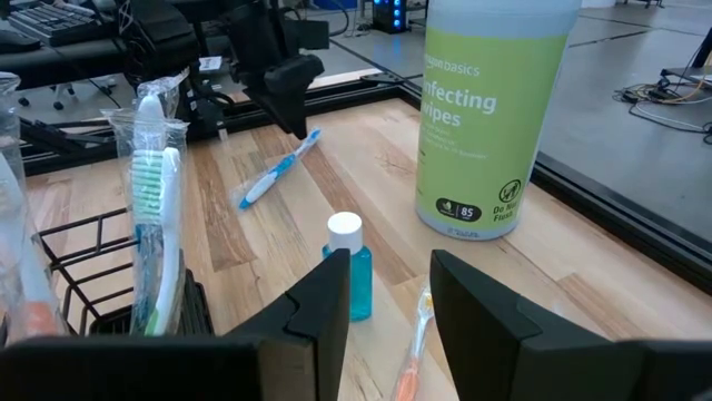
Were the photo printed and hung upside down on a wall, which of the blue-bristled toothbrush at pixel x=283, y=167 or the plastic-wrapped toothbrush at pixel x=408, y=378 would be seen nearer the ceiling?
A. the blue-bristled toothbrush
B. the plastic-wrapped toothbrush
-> B. the plastic-wrapped toothbrush
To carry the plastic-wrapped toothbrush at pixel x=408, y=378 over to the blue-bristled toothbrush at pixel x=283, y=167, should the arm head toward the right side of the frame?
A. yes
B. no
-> B. no
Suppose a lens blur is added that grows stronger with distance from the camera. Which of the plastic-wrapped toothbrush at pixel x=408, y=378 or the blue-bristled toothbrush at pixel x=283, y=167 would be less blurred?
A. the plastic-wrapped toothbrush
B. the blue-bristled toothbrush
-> A. the plastic-wrapped toothbrush
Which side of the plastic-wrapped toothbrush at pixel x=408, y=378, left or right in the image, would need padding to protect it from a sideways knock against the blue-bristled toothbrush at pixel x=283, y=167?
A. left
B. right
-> A. left
